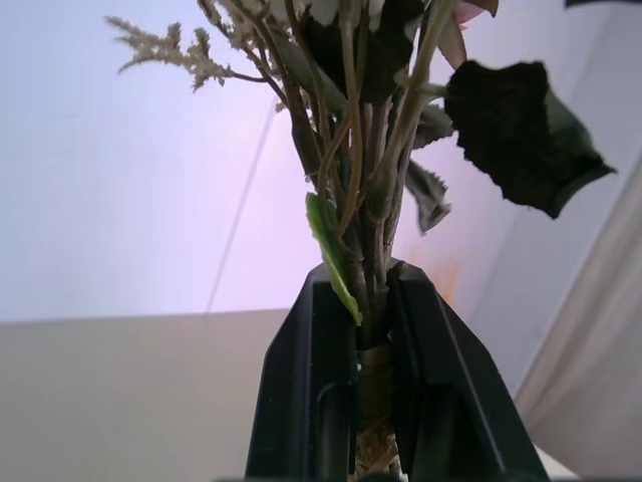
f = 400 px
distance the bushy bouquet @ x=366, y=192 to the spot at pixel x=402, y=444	4.5 centimeters.
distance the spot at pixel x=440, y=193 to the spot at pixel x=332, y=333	5.4 centimeters.
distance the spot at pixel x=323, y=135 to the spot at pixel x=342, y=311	3.2 centimeters.
